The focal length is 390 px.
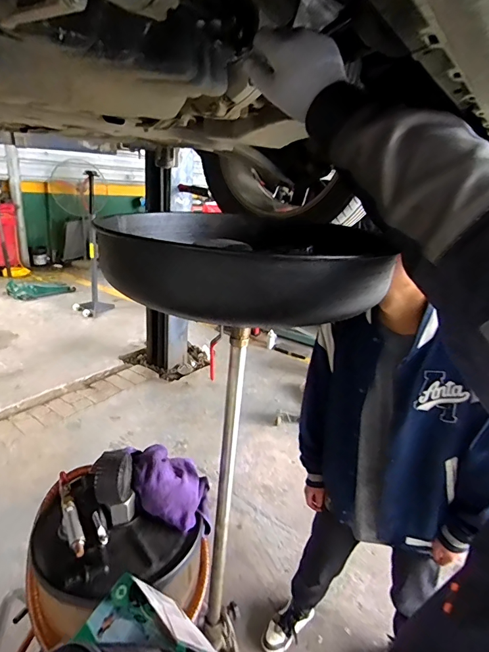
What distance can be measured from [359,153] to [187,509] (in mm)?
549

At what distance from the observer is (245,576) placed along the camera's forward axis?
167.9 centimetres

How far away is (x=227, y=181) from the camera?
55.17 inches

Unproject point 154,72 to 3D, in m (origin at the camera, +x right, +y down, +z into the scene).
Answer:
(-0.104, -0.295, 0.454)

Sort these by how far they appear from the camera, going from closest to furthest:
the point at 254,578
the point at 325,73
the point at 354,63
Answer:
the point at 325,73 < the point at 354,63 < the point at 254,578

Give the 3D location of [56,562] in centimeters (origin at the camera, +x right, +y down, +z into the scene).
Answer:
(-26.4, 33.3, 54.7)

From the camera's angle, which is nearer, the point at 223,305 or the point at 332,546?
the point at 223,305

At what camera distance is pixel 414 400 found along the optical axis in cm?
89.5

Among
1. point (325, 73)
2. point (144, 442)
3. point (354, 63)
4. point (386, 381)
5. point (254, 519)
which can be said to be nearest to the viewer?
point (325, 73)

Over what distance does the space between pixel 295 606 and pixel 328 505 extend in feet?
2.051

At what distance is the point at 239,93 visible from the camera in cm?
60.3

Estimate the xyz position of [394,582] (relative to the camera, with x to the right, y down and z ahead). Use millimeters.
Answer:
(477, 817, 1244)

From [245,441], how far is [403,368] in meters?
1.938

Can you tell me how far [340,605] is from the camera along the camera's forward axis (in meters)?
1.637

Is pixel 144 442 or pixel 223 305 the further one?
pixel 144 442

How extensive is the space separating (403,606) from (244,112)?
145.3 cm

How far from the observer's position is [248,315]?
0.387 meters

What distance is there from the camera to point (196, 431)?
2755 mm

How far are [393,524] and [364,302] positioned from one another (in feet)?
2.839

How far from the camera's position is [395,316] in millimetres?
874

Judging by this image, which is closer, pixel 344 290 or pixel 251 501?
pixel 344 290

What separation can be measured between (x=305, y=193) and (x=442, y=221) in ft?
3.783

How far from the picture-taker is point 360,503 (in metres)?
1.052
